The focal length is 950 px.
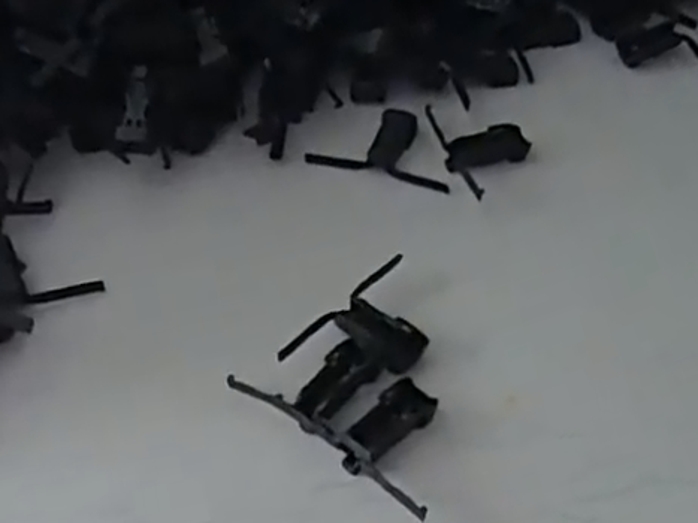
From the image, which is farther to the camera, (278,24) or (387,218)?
(278,24)

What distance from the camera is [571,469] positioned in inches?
15.66

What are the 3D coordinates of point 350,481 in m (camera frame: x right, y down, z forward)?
(0.001, 0.092, 0.397)

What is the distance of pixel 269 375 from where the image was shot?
42.7 centimetres

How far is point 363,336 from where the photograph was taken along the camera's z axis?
44.5cm

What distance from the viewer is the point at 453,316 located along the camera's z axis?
0.456m

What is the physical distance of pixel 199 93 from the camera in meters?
0.548

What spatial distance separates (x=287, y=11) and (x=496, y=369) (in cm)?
26.7

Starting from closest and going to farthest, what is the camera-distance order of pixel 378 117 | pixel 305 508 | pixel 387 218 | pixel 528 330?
pixel 305 508 < pixel 528 330 < pixel 387 218 < pixel 378 117

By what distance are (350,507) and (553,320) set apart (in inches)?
5.49

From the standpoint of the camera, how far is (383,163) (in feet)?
1.775

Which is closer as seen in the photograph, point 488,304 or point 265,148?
point 488,304

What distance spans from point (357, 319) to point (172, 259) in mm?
113

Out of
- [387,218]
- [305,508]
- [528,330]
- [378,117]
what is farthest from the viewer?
[378,117]

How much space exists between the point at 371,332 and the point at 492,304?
0.209 feet

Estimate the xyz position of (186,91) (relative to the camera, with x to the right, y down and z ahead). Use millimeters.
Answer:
(-93, -96, 544)

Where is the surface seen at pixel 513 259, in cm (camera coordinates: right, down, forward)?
(8.5, -0.1, 48.8)

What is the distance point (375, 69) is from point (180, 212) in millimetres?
156

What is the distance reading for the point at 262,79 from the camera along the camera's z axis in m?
0.537

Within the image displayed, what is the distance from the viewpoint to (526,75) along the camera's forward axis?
59.8 cm

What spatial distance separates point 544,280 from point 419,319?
0.072 m

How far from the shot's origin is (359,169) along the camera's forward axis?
0.541 meters

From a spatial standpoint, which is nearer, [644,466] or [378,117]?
[644,466]
